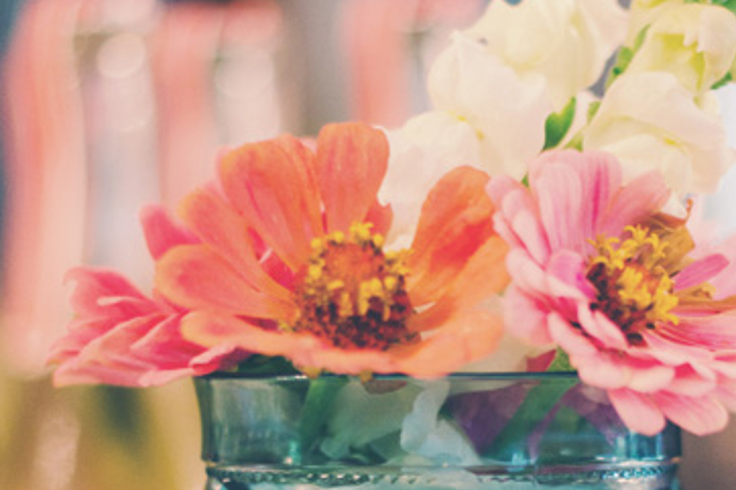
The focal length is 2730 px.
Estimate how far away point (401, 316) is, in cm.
52.0
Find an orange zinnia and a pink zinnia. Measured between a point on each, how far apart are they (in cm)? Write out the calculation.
Orange zinnia: pixel (334, 261), depth ≈ 52.1 cm
Pink zinnia: pixel (651, 301), depth ≈ 52.5 cm
Gap in the image plane ≈ 6.1 cm
Depth gap = 52.5 - 52.1 = 0.4 cm
Total distance = sqrt(gap in the image plane^2 + depth gap^2) = sqrt(6.1^2 + 0.4^2) = 6.1 cm
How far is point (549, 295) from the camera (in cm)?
51.4
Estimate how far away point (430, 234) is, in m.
0.53
